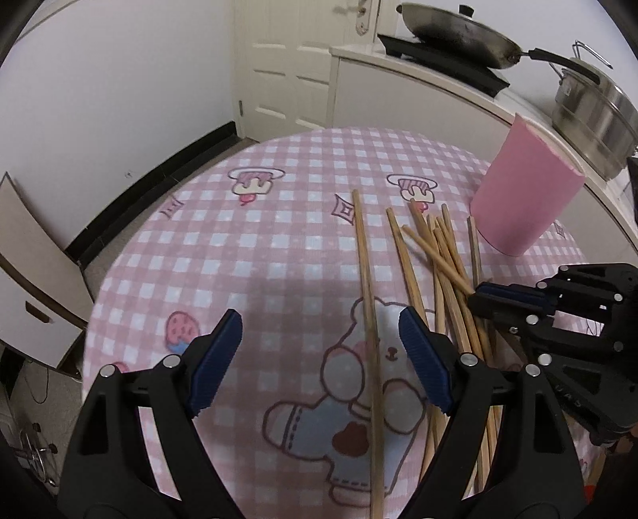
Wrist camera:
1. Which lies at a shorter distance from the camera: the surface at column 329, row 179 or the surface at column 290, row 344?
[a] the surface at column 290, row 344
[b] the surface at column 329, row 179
a
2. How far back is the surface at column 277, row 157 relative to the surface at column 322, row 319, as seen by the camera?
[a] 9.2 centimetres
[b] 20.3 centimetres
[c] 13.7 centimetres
a
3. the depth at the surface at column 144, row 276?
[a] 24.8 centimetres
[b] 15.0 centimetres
b
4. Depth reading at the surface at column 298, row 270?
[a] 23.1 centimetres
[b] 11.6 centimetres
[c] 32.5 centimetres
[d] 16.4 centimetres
d
